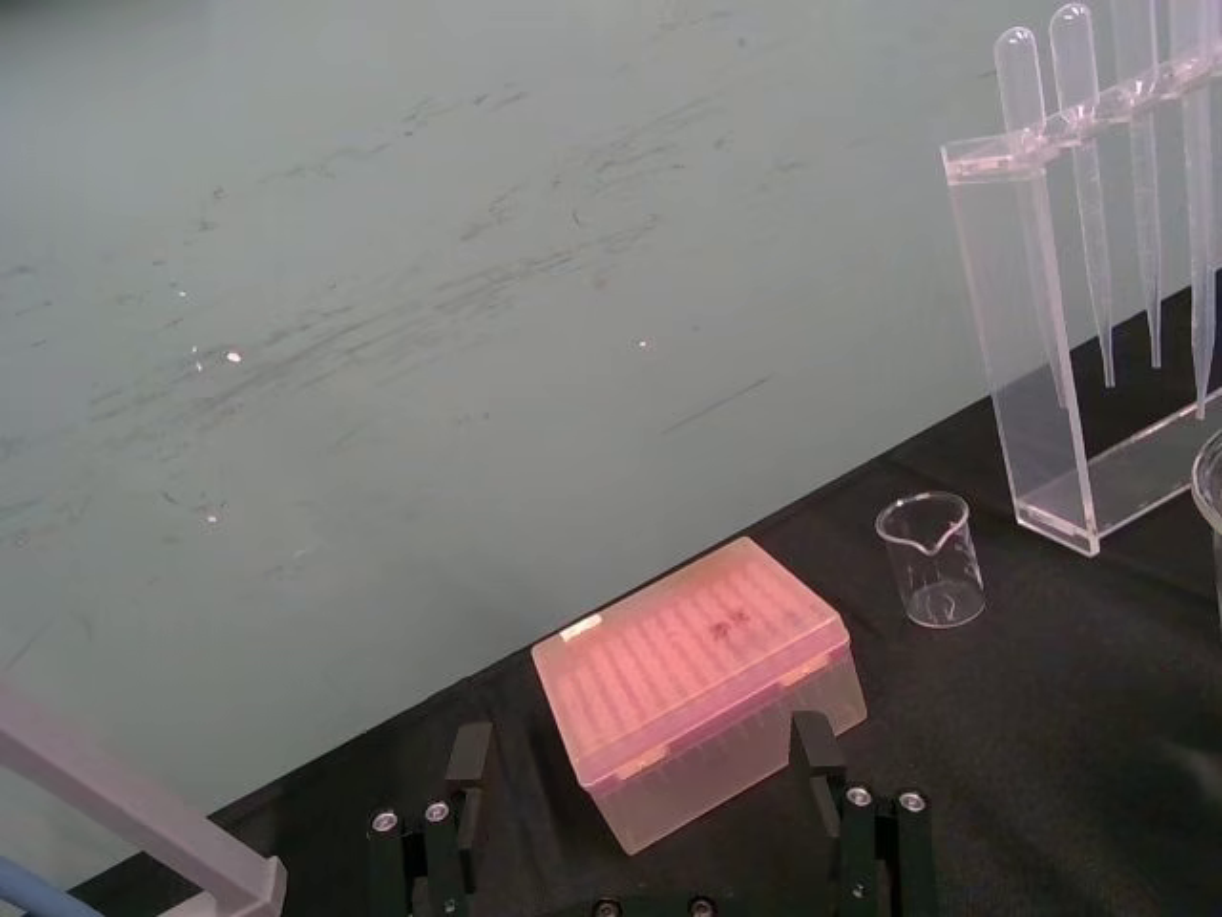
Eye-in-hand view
What's the minimum gripper opening that fits around the pink tip box?
(A) 7.1 cm (B) 11.4 cm
B

depth of the pink tip box
(A) 57.3 cm (B) 29.3 cm
B

